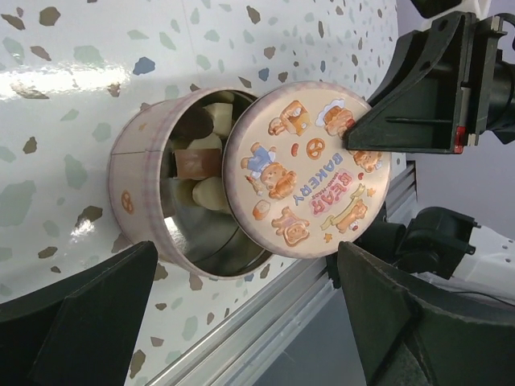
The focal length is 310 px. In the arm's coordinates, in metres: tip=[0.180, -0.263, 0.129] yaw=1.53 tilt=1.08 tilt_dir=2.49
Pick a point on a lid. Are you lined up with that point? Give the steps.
Lid: at (304, 195)
Going straight down, the gripper lands at: (130, 224)
Gap right in the picture ≈ 0.089 m
Gap up in the picture ≈ 0.023 m
Picture right, in the arm's axes = (cos(yaw), sin(yaw)) = (cos(1.53), sin(1.53)) = (0.041, 0.999)
Picture up, in the arm's axes = (-sin(yaw), cos(yaw)) = (-0.999, 0.041)
Move = gap right × picture right + gap up × picture up = 0.089 × (0.041, 0.999) + 0.023 × (-0.999, 0.041) = (-0.019, 0.090) m
Target = tip + move = (0.180, -0.263) + (-0.019, 0.090) = (0.161, -0.173) m
Length of the move = √((-0.019)² + 0.090²) = 0.092 m
Lined up (within 0.02 m)? 0.092 ≥ 0.02, so no
